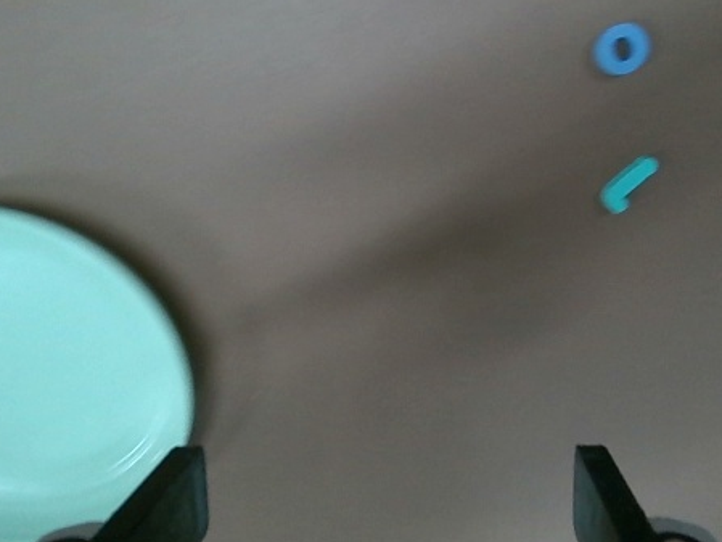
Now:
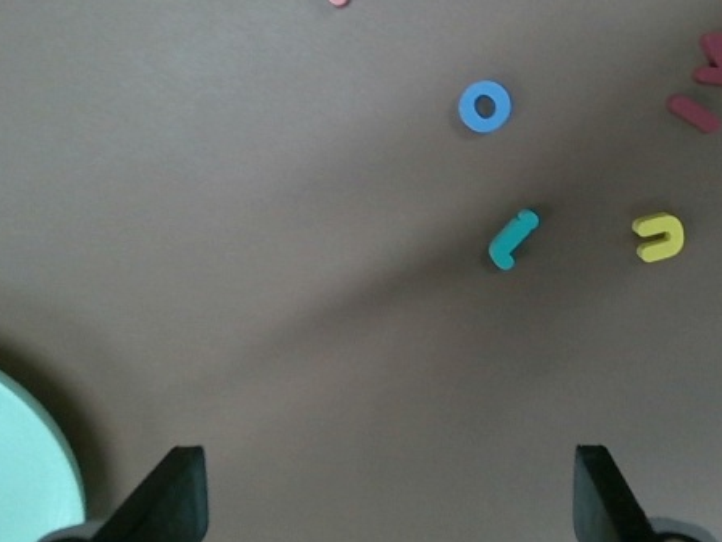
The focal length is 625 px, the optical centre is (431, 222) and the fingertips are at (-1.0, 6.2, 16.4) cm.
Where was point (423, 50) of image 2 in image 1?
out of view
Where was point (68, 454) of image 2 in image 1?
[178, 342]
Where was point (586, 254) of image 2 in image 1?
[694, 206]
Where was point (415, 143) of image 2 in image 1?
[548, 80]
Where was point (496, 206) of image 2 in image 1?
[617, 149]
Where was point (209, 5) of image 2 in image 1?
out of view
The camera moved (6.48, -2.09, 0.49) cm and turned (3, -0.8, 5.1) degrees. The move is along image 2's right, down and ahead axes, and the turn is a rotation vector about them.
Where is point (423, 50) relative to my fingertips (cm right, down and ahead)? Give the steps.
In image 1: out of view, so can't triangulate
Depth by eye ≈ 29.9 cm
Right of the camera = (x - centre x) * depth / focal length = (423 - 431) * 29.9 / 625 = -0.4 cm
Down from the camera = (y - centre y) * depth / focal length = (50 - 222) * 29.9 / 625 = -8.2 cm
Offset = (right, down, depth) - fingertips = (-0.4, -8.2, 29.9) - (-1.0, 6.2, 16.4) = (0.6, -14.4, 13.5) cm
Would closing now pinch that exact spot? no
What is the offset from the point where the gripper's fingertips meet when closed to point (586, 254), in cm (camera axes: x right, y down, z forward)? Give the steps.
In image 1: (694, 206)
Lens distortion: small
Corrected for the turn = (694, 206) rotated by (-3, 0.8, -5.1) degrees = (703, 215)
Disparity in x = 703 - 586 = 117 px
Pixels from centre = 703 - 431 = 272 px
Depth = (focal length * move right - pixels from centre * move ahead) / disparity = (625 * 6.48 - 272 * 0.49) / 117 = (4050 - 133.28) / 117 = 3916.72 / 117 = 33.5 cm
Right of the camera = (x - centre x) * depth / focal length = (586 - 431) * 33.5 / 625 = 8.3 cm
Down from the camera = (y - centre y) * depth / focal length = (254 - 222) * 33.5 / 625 = 1.7 cm
Offset = (right, down, depth) - fingertips = (8.3, 1.7, 33.5) - (-1.0, 6.2, 16.4) = (9.3, -4.5, 17.1) cm
Would closing now pinch that exact spot? no
